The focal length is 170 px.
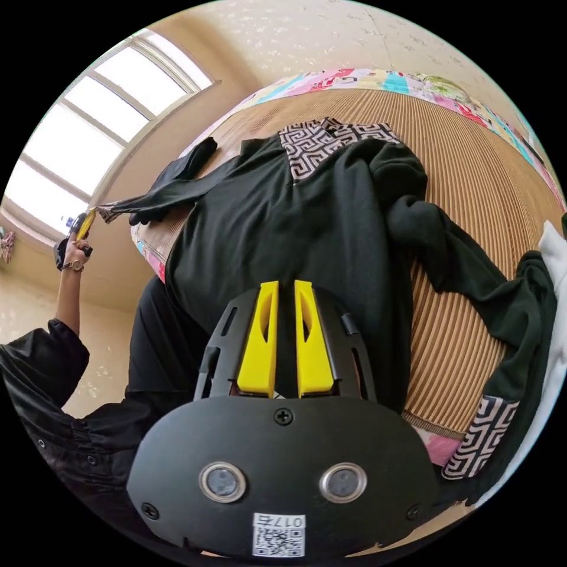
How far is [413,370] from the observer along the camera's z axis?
0.354ft

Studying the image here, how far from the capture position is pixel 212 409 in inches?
1.76

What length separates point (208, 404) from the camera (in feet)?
0.151

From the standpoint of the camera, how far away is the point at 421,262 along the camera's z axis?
0.128 m

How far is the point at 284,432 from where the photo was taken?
0.040 m

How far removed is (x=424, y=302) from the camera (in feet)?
0.391

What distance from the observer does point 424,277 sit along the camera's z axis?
12.4 centimetres

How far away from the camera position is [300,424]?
0.042 metres

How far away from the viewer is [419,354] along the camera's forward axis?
0.110 meters
